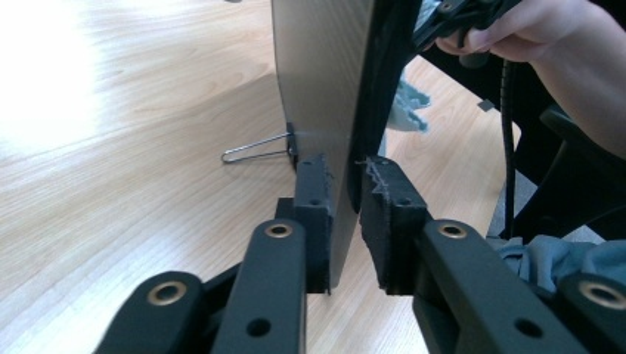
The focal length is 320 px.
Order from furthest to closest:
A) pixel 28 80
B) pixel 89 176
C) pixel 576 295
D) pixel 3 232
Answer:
pixel 28 80
pixel 89 176
pixel 3 232
pixel 576 295

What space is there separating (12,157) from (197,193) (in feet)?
0.447

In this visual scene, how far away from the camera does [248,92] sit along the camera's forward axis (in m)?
0.382

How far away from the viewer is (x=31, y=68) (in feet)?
0.972

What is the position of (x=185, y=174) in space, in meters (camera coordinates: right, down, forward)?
(-0.114, -0.002, 0.284)

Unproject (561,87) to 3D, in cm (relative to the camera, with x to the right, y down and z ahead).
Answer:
(24.3, -8.8, 31.0)

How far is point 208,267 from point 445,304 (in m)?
0.207

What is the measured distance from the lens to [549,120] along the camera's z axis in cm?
40.4

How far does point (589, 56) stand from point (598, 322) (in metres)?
0.322

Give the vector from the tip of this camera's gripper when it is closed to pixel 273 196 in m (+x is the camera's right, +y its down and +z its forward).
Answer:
(-0.047, 0.017, 0.191)

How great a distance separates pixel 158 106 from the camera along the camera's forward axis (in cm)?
32.0

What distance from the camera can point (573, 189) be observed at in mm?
401

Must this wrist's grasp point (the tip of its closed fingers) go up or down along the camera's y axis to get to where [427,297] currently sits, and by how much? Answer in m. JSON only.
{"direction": "down", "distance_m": 0.026}

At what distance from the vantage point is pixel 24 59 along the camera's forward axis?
300mm

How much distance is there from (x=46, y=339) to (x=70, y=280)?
3.5 centimetres

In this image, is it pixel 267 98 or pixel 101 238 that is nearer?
pixel 101 238

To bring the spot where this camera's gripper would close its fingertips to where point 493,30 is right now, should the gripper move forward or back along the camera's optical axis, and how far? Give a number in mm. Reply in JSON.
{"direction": "forward", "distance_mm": 102}

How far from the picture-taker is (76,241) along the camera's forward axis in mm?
222

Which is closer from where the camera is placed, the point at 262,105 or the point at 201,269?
the point at 201,269

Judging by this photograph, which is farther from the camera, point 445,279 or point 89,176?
point 89,176

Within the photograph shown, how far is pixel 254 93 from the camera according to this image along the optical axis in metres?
0.384

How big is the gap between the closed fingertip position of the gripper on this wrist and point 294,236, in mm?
42

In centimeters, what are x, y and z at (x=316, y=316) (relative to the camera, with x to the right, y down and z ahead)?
(0.3, 10.8, 24.7)

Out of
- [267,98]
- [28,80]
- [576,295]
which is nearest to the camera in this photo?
[576,295]

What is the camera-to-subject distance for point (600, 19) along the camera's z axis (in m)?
0.254

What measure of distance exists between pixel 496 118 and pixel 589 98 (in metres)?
0.271

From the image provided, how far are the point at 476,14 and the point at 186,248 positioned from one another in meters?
0.252
